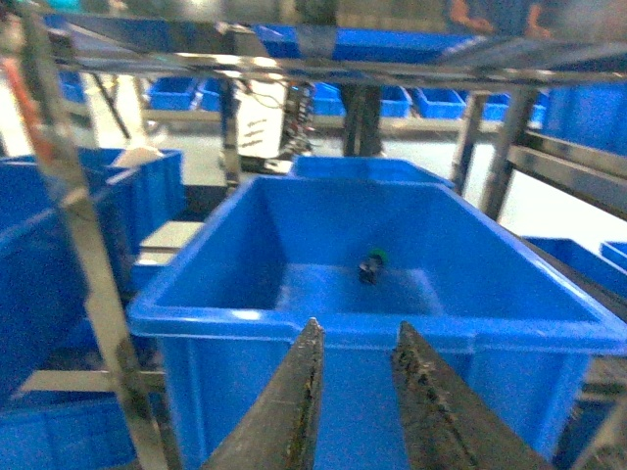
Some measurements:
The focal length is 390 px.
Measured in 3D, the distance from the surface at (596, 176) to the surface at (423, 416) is 870 mm.
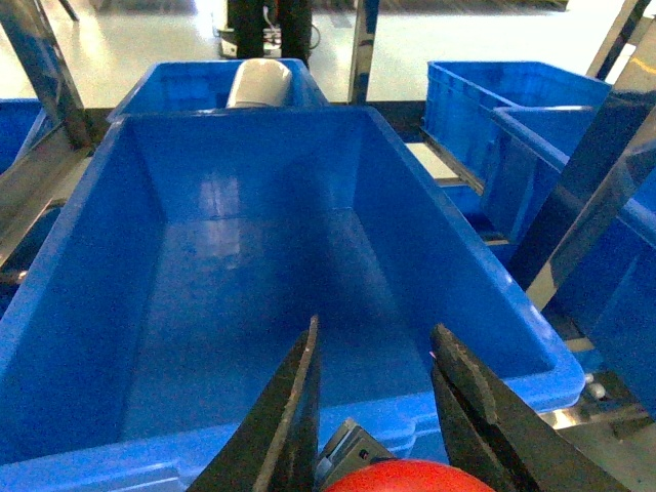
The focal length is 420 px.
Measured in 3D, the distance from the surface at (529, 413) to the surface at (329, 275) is 497 mm.
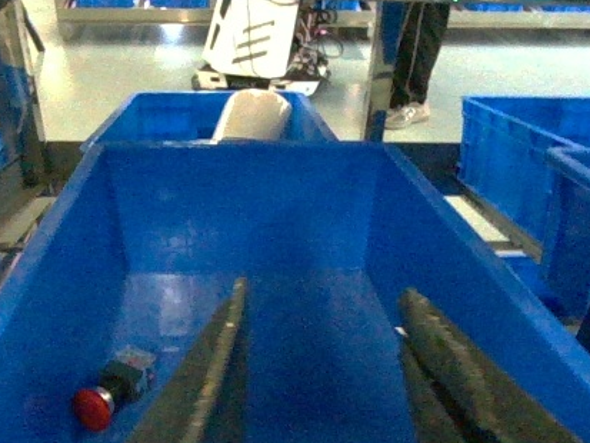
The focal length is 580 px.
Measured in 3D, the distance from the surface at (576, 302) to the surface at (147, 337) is 484 mm.
